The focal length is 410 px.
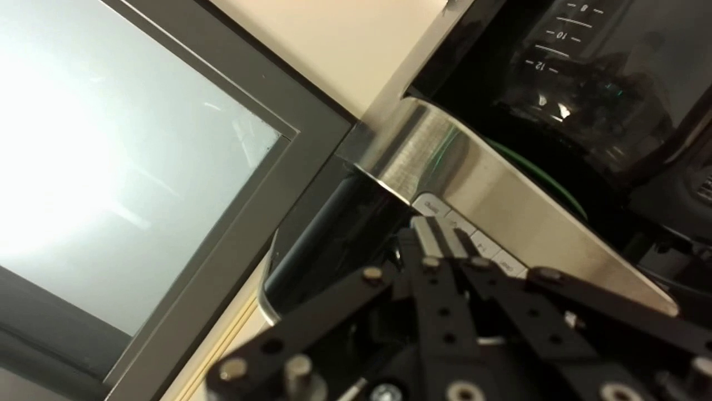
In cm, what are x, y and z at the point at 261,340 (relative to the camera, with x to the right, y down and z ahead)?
(-2.2, 3.2, 9.4)

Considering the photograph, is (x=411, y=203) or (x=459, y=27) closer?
(x=411, y=203)

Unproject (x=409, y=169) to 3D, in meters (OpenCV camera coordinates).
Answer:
(0.026, -0.016, 0.202)

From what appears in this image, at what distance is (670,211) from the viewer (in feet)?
0.710

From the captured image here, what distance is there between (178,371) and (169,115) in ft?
1.165

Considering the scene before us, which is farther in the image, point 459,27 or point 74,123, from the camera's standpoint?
point 74,123

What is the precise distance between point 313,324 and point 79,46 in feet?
2.082

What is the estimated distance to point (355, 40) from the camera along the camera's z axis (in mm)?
580

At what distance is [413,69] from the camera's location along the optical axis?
0.853 ft

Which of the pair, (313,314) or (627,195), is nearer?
(313,314)

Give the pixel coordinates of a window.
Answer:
[67,156]

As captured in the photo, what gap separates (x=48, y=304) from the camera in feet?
2.101

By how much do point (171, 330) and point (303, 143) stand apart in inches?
11.96

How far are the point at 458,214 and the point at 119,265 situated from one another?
621 mm

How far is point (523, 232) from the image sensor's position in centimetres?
20.5

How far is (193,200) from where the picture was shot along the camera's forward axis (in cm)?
62.0

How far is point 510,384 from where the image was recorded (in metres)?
0.084

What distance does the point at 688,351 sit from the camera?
0.093 meters
